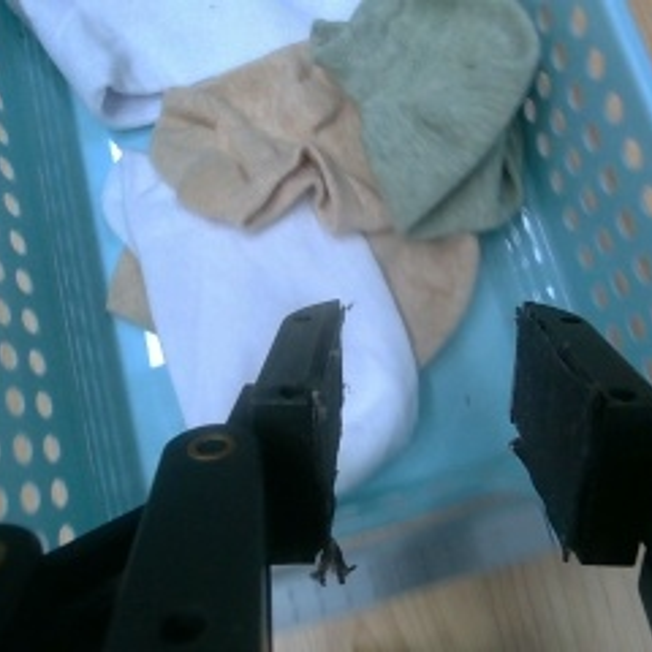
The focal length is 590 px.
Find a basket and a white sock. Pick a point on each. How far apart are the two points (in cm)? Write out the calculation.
Basket: at (25, 414), depth ≈ 18.6 cm
White sock: at (229, 278), depth ≈ 20.3 cm
Difference across the image ≈ 7.6 cm
Depth difference = 20.3 − 18.6 = 1.7 cm
Straight-line distance = √(difference across the image² + depth difference²) = √(7.6² + 1.7²) = 7.8 cm
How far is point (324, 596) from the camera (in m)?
0.130
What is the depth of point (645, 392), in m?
0.076
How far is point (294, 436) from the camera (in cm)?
7.7
